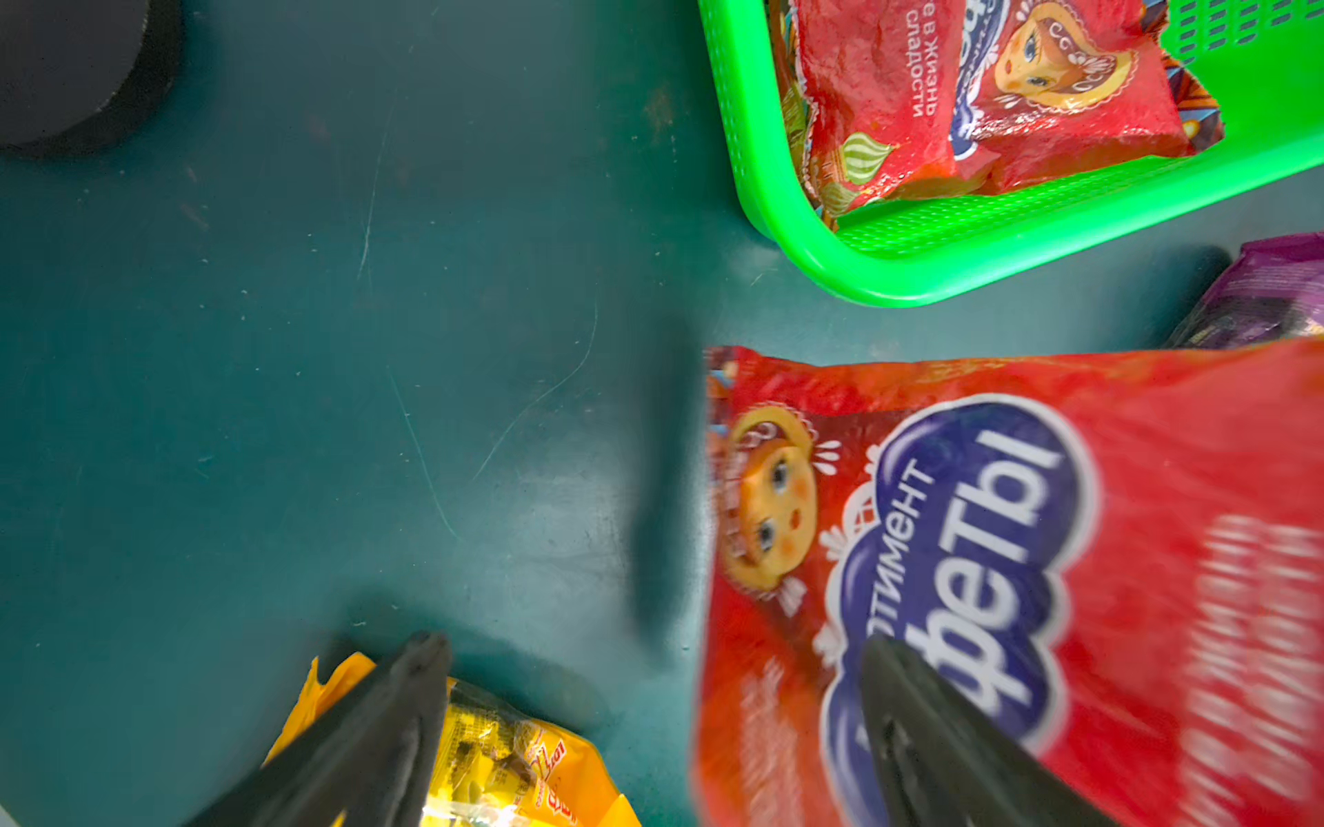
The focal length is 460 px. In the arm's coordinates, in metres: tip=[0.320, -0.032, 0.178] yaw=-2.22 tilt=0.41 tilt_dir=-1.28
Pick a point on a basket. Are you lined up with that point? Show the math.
Basket: pixel (907, 253)
Where the gripper would land: (580, 456)
Gap right in the image ≈ 0.124 m
Gap up in the image ≈ 0.093 m
Image right, in the arm's axes = (cos(yaw), sin(yaw)) = (cos(-2.22), sin(-2.22)) = (-0.605, -0.797)
Image up, in the arm's axes = (-sin(yaw), cos(yaw)) = (0.797, -0.605)
Move = gap right × image right + gap up × image up = 0.124 × (-0.605, -0.797) + 0.093 × (0.797, -0.605) = (-0.001, -0.155) m
New position = tip + move = (0.320, -0.032) + (-0.001, -0.155) = (0.319, -0.187) m
Distance to move = √((-0.001)² + (-0.155)²) = 0.155 m
Lined up (within 0.02 m)? 0.155 ≥ 0.02, so no
